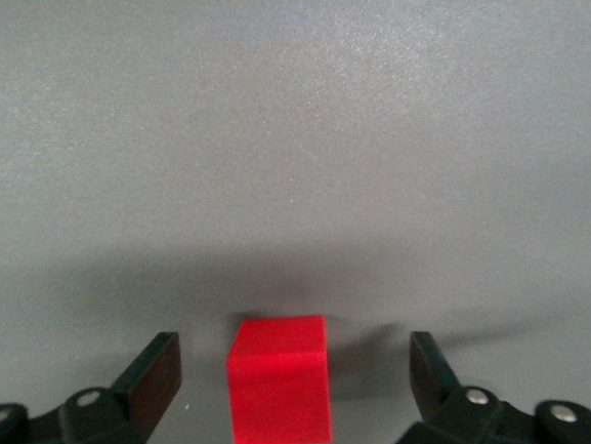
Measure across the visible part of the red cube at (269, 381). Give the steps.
Actual span ≈ 3.2 cm
Edge pixels: (228, 384), (327, 379)
Span in pixels = √((327 - 228)² + (384 - 379)²) = 99 px
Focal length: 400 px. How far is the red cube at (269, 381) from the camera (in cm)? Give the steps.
Depth = focal length × actual span / span in pixels = 400 × 3.2 / 99 = 12.9 cm
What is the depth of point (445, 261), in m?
0.168
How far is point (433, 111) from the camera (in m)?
0.163
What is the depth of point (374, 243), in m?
0.166
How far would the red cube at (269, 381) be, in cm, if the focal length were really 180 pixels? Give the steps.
Depth = focal length × actual span / span in pixels = 180 × 3.2 / 99 = 5.8 cm
